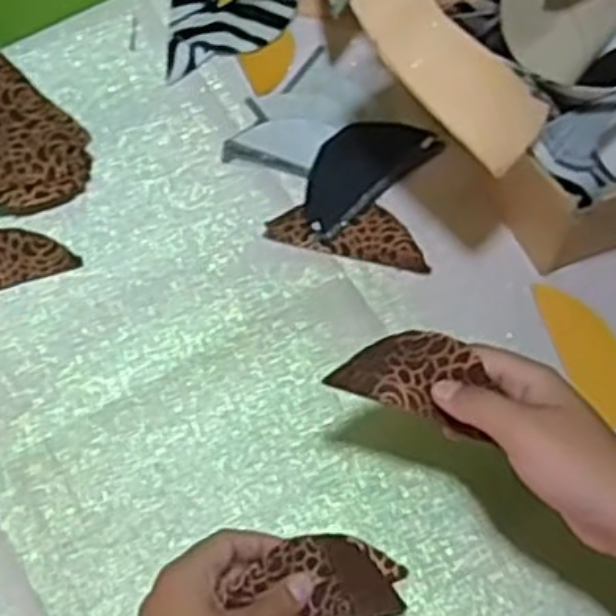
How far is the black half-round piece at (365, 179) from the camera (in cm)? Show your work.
Opposite edges: (311, 228), (432, 132)
Real span ≈ 10.6 cm
Apparent span = √((432 - 311)² + (228 - 132)²) = 154 px
Focal length ≈ 970 px
Depth = focal length × real span / apparent span = 970 × 10.6 / 154 = 66.8 cm
